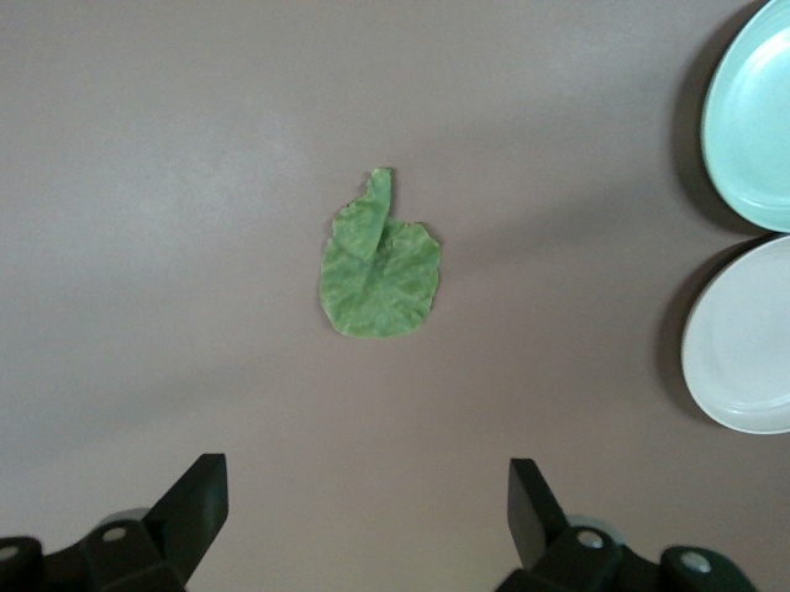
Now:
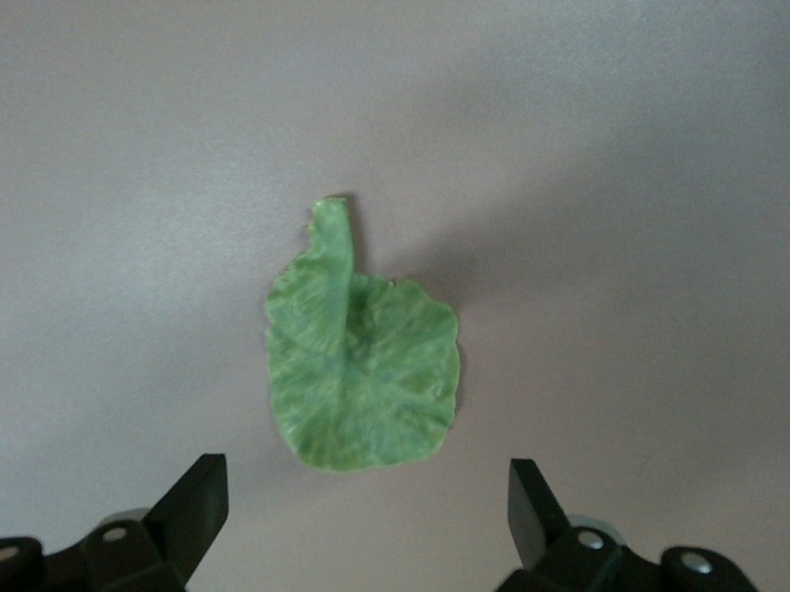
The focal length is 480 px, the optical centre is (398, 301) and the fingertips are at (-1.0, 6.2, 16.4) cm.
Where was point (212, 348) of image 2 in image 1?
[291, 246]
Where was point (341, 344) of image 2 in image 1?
[373, 254]
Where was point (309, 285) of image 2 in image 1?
[361, 216]
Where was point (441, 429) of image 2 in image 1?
[419, 318]
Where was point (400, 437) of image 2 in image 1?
[394, 319]
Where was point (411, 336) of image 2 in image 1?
[412, 258]
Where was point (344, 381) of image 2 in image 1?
[368, 279]
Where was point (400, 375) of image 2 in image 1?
[401, 282]
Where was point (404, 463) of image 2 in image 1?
[394, 336]
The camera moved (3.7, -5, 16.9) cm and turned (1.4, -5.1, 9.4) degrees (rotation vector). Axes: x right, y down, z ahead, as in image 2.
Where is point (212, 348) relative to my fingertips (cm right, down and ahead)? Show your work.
In image 1: (291, 246)
Lens distortion: small
Corrected for the turn = (291, 246) rotated by (-1.4, 5.1, -9.4) degrees = (329, 273)
Disparity in x = 329 - 212 = 117 px
Pixels from centre = 329 - 398 = -69 px
Depth = (focal length * move right - pixels from centre * move ahead) / disparity = (480 * 3.7 - (-69) * 16.9) / 117 = (1776 - (-1166.1)) / 117 = 2942.1 / 117 = 25.1 cm
Right of the camera = (x - centre x) * depth / focal length = (212 - 398) * 25.1 / 480 = -9.7 cm
Down from the camera = (y - centre y) * depth / focal length = (348 - 301) * 25.1 / 480 = 2.5 cm
Offset = (right, down, depth) - fingertips = (-9.7, 2.5, 25.1) - (-1.0, 6.2, 16.4) = (-8.7, -3.7, 8.7) cm
Is that point where the fingertips would close? no
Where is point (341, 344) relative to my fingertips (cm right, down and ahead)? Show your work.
In image 1: (373, 254)
Lens distortion: small
Corrected for the turn = (373, 254) rotated by (-1.4, 5.1, -9.4) degrees = (409, 267)
Disparity in y = 267 - 344 = -77 px
Pixels from centre = 267 - 301 = -34 px
Depth = (focal length * move down - pixels from centre * move ahead) / disparity = (480 * (-5) - (-34) * 16.9) / (-77) = (-2400 - (-574.6)) / (-77) = -1825.4 / (-77) = 23.7 cm
Right of the camera = (x - centre x) * depth / focal length = (341 - 398) * 23.7 / 480 = -2.8 cm
Down from the camera = (y - centre y) * depth / focal length = (344 - 301) * 23.7 / 480 = 2.1 cm
Offset = (right, down, depth) - fingertips = (-2.8, 2.1, 23.7) - (-1.0, 6.2, 16.4) = (-1.8, -4.1, 7.3) cm
Is that point where the fingertips would close? no
